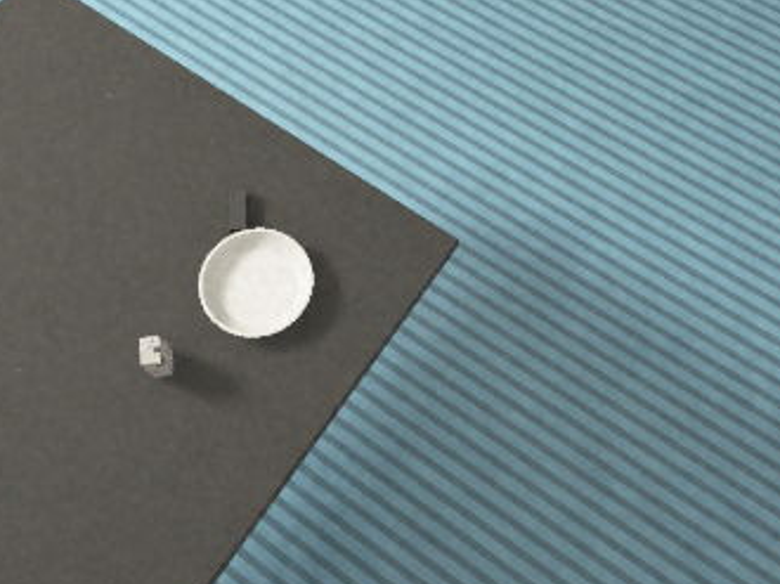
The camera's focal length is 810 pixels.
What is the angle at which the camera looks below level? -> ~71°.
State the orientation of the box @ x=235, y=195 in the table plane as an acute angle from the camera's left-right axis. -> ~86°.
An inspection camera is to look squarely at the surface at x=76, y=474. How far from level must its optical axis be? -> ~90°.
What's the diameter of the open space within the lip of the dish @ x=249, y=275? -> ~13.6 cm.
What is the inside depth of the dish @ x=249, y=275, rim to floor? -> ~2.1 cm.
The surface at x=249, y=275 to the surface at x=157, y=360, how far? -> ~16.6 cm.
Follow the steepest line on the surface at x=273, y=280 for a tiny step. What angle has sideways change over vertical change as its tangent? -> ~90°.
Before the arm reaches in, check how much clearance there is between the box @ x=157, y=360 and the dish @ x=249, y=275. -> ~5.9 cm.
